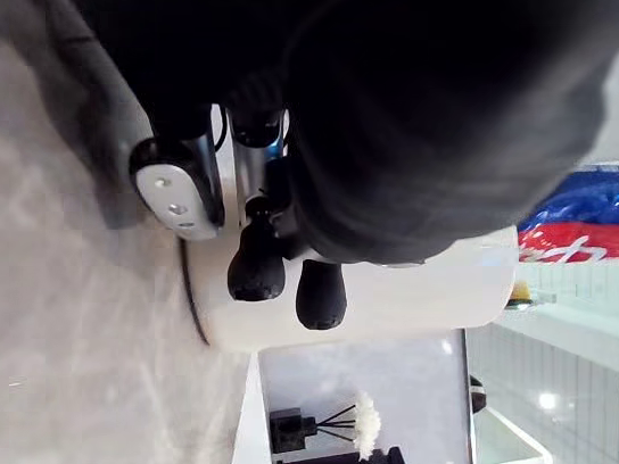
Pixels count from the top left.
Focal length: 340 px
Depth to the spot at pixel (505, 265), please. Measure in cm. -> ~13.8 cm
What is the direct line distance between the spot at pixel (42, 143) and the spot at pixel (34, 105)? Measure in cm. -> ~0.7 cm
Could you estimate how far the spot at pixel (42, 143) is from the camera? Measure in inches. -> ~2.6 in
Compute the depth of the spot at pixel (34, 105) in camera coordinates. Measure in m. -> ~0.063 m
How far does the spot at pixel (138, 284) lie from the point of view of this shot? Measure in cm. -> ~10.0 cm
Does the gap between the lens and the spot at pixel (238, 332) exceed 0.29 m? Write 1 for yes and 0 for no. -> 0
